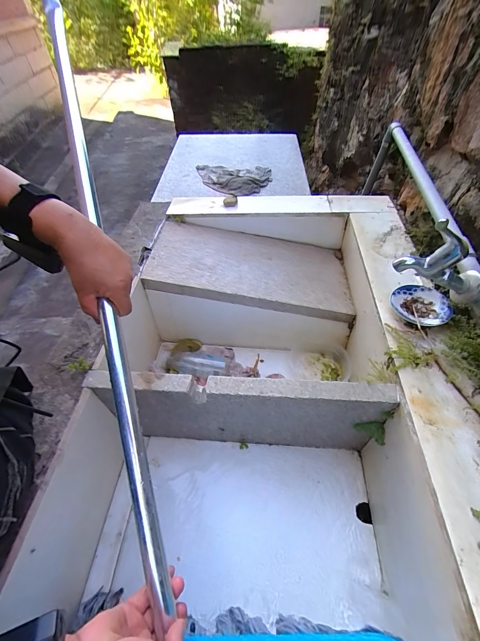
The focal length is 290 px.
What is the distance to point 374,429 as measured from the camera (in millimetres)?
495

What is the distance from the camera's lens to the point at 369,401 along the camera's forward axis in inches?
17.34

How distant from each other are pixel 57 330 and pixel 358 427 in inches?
64.59

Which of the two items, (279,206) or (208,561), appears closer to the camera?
(208,561)

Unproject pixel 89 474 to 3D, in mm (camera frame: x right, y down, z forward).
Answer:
(-244, 249, 472)

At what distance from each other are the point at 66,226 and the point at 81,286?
0.071 m

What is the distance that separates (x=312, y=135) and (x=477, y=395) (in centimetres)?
248.9

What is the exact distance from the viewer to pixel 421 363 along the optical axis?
0.458 m

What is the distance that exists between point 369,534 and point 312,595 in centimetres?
14.2

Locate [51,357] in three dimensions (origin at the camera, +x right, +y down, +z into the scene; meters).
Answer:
(-0.329, 0.065, 0.510)

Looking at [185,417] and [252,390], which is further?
[185,417]

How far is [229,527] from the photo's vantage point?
1.784 ft

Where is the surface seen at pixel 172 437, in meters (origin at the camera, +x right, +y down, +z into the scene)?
(-0.146, 0.255, 0.635)

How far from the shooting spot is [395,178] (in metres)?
0.918

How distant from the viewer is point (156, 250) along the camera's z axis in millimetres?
734

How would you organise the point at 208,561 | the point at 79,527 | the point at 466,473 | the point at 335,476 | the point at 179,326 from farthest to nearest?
1. the point at 179,326
2. the point at 335,476
3. the point at 208,561
4. the point at 79,527
5. the point at 466,473

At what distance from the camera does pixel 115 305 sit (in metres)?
0.383

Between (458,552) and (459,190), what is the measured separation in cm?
59.2

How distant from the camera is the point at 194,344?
0.790 meters

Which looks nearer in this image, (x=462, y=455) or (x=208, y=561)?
(x=462, y=455)

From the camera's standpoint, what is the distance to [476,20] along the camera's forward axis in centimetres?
55.1

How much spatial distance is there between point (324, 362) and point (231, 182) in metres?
0.786

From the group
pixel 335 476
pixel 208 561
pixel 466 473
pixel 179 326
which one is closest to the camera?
pixel 466 473
